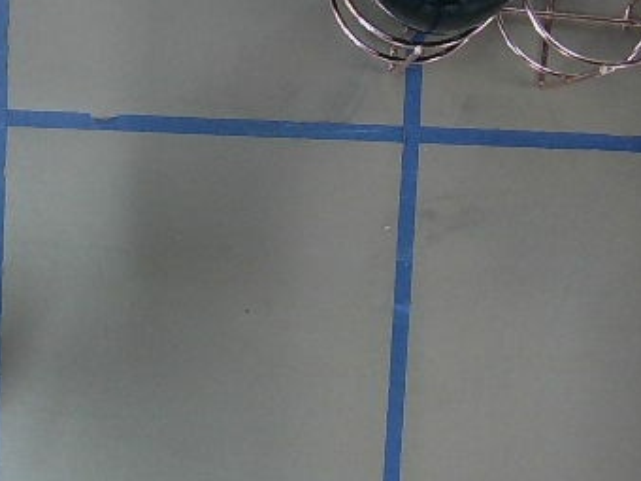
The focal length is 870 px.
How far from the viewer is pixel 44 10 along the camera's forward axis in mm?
507

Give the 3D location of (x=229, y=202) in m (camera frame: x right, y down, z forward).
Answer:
(-0.054, -0.023, 0.518)

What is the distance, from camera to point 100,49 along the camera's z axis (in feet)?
1.672

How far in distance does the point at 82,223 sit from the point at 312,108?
15.3cm

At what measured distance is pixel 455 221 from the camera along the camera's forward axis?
51.9 cm

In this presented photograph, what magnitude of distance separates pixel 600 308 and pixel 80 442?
324mm

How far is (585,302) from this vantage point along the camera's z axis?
523 millimetres

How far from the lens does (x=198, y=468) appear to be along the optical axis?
53.2 centimetres

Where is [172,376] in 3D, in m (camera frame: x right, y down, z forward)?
(-0.089, 0.082, 0.527)

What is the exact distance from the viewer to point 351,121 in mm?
513

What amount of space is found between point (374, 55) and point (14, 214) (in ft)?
0.767

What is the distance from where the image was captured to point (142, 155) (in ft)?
1.690

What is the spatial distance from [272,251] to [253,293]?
0.027 metres

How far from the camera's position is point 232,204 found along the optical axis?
51.8cm

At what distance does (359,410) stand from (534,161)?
182 millimetres

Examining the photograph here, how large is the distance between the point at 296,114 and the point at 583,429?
256 mm

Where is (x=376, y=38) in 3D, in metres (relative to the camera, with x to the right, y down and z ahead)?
(0.033, -0.118, 0.509)

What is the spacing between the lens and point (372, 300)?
1.716 ft
